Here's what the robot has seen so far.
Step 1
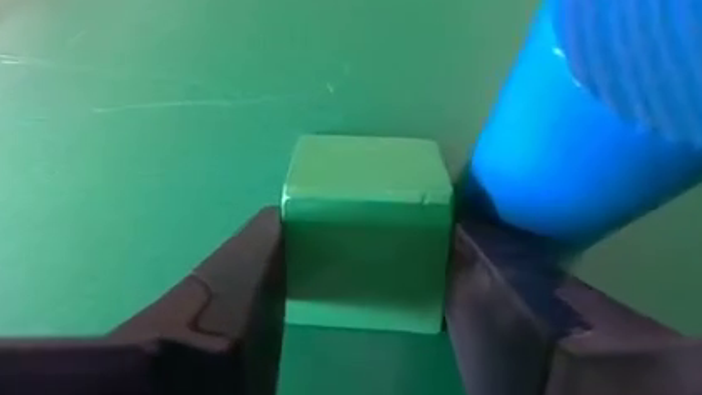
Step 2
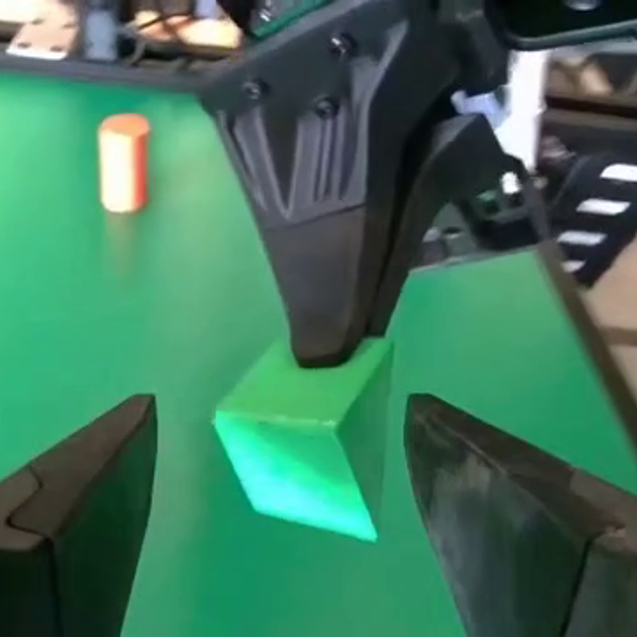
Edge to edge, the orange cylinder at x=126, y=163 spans 3.2 cm.
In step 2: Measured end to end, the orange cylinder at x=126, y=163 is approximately 6.7 cm.
